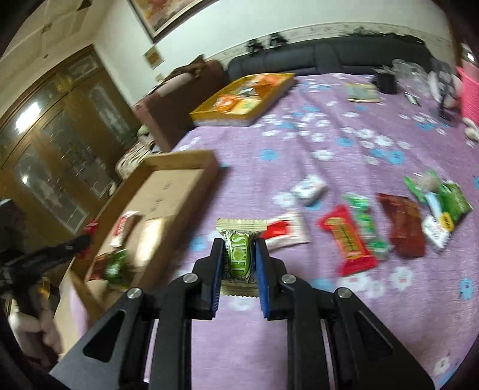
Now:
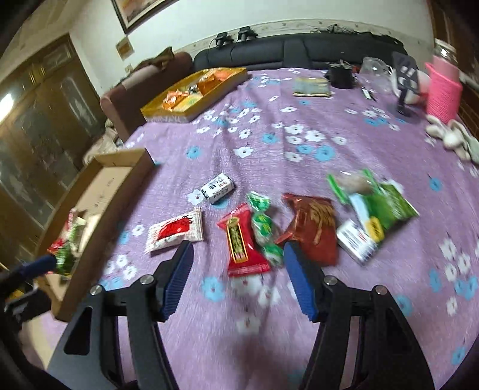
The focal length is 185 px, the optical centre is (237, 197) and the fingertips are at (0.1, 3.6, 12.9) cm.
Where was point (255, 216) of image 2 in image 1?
[357, 215]
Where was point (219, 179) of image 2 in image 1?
[309, 180]
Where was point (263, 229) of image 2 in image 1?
[368, 226]
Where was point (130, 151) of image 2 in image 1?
[194, 152]
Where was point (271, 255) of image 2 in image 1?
[380, 250]
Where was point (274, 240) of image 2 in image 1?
[377, 236]
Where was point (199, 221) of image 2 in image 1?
[301, 223]
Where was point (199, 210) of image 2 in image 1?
[297, 211]
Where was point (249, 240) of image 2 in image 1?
[357, 238]
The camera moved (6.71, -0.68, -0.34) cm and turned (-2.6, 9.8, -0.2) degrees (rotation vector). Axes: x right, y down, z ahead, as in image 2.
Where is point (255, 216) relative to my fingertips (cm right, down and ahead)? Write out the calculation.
Match in image 1: (357, 215)
Lens distortion: too large to triangulate
Estimated depth ~ 16.1 cm
Right of the camera = (x - centre x) * depth / focal length = (255 - 237) * 16.1 / 185 = 1.6 cm
Down from the camera = (y - centre y) * depth / focal length = (216 - 197) * 16.1 / 185 = 1.7 cm
Offset = (right, down, depth) - fingertips = (1.6, 1.7, 16.1) - (0.1, 3.6, 12.9) = (1.5, -1.9, 3.2) cm
Between the fingers? no
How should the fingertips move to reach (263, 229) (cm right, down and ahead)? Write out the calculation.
Match in image 1: (368, 226)
Lens distortion: too large to triangulate
Estimated depth ~ 14.9 cm
Right of the camera = (x - centre x) * depth / focal length = (263 - 237) * 14.9 / 185 = 2.1 cm
Down from the camera = (y - centre y) * depth / focal length = (229 - 197) * 14.9 / 185 = 2.6 cm
Offset = (right, down, depth) - fingertips = (2.1, 2.6, 14.9) - (0.1, 3.6, 12.9) = (2.0, -1.0, 2.0) cm
Between the fingers? no
